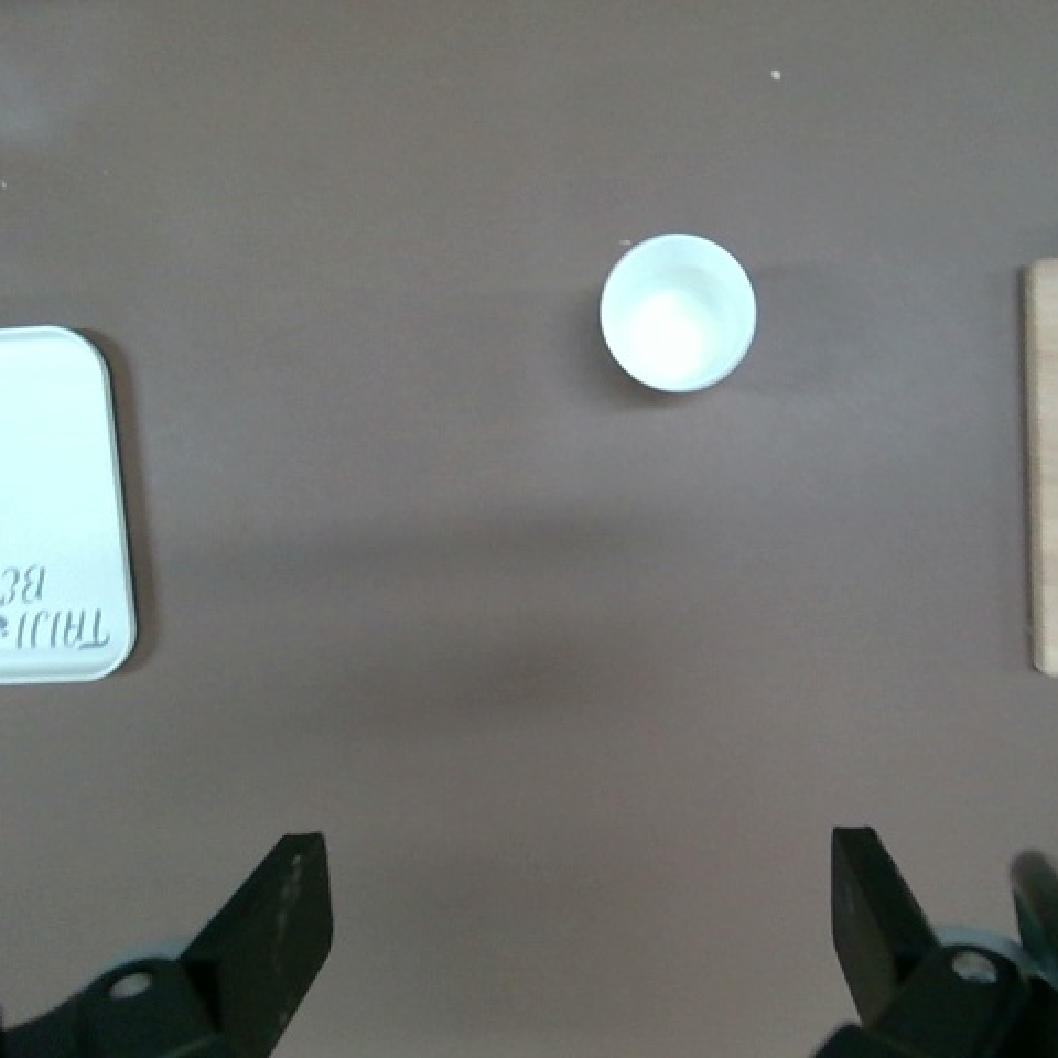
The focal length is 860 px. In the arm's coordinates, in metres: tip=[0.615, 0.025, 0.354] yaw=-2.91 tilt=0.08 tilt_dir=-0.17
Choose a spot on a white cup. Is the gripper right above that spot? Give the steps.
White cup: at (677, 298)
Going straight down, the gripper lands at: (657, 582)
Error right in the picture ≈ 0.013 m
Error up in the picture ≈ 0.168 m
Picture right, in the arm's axes = (cos(yaw), sin(yaw)) = (cos(-2.91), sin(-2.91)) = (-0.973, -0.230)
Picture up, in the arm's axes = (-sin(yaw), cos(yaw)) = (0.230, -0.973)
Move = error right * picture right + error up * picture up = 0.013 * (-0.973, -0.230) + 0.168 * (0.230, -0.973) = (0.026, -0.166) m
Target = tip + move = (0.615, 0.025) + (0.026, -0.166) = (0.641, -0.141) m
Distance to move = sqrt(0.026^2 + (-0.166)^2) = 0.168 m
Lined up (within 0.02 m)? 0.168 >= 0.02, so no
